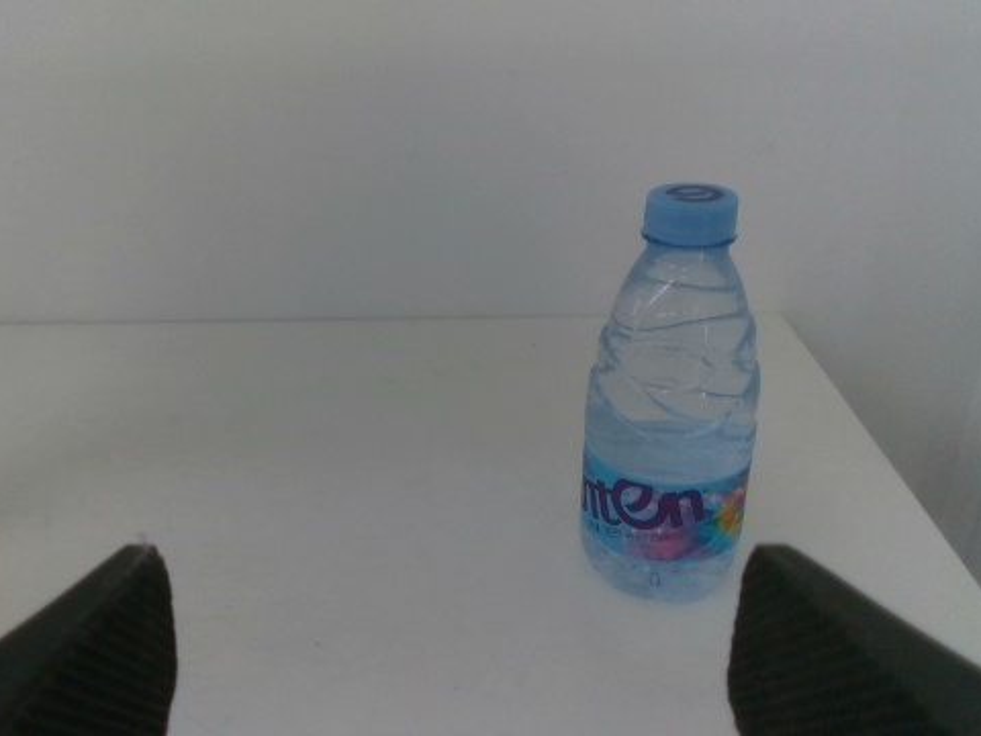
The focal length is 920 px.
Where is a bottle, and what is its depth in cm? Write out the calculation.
Pixel: (675, 375)
Edges: (656, 597), (690, 185)
Apparent span = sqrt((690 - 656)^2 + (597 - 185)^2) = 413 px
True span: about 16.3 cm
Distance from the camera = focal length * true span / apparent span = 920 * 16.3 / 413 = 36.3 cm
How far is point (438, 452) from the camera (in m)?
0.488
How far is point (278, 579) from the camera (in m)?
0.400
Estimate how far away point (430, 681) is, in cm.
34.9
